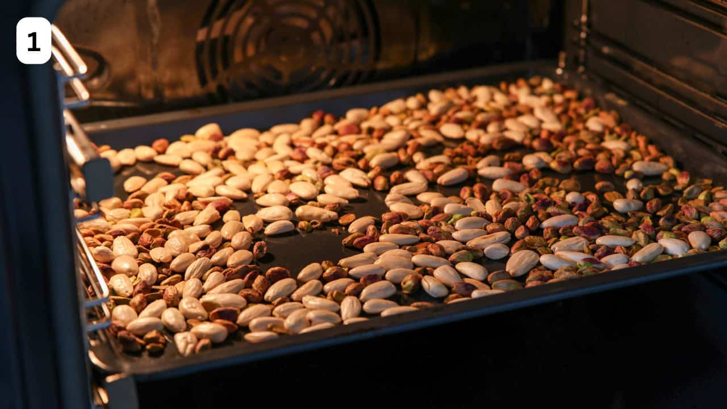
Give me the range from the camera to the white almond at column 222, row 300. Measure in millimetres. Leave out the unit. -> 629
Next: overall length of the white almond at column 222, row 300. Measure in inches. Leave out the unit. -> 0.9
